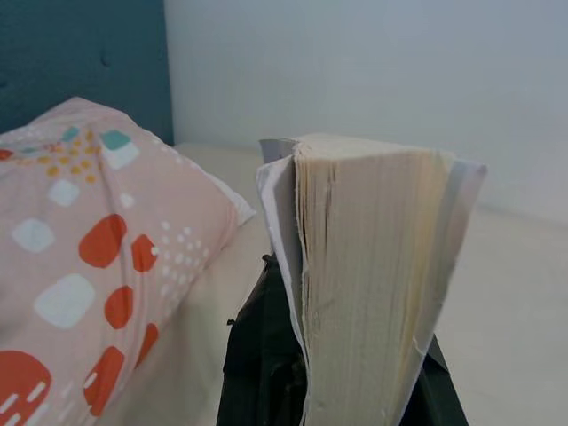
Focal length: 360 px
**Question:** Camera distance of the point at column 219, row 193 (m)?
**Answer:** approx. 0.636 m

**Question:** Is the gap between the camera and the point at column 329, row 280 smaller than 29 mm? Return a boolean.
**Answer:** false

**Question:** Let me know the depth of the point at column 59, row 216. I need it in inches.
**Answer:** approx. 16.8 in

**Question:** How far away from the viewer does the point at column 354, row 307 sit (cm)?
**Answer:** approx. 6.5 cm

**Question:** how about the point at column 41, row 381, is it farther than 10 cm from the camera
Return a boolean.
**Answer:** true

